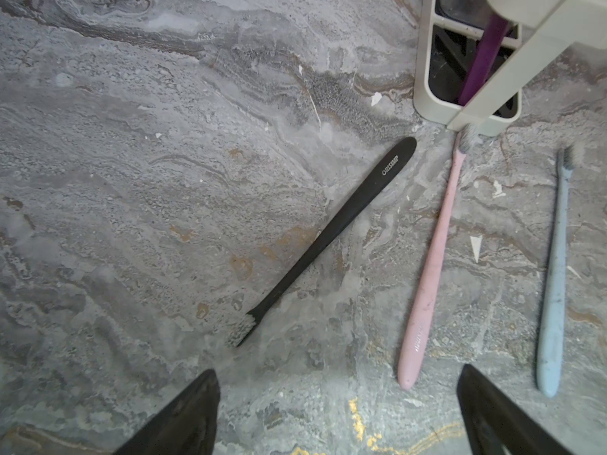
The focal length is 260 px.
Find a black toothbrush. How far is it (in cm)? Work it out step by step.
Location: (386, 169)
Opposite edges: (252, 316), (414, 139)
Size in pixels = √((414 - 252)² + (316 - 139)²) = 240 px
Physical size ≈ 16.2 cm
Depth = focal length × physical size / size in pixels = 260 × 16.2 / 240 = 17.6 cm
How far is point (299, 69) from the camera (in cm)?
19.6
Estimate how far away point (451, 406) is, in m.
0.17
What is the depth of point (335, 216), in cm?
17.6
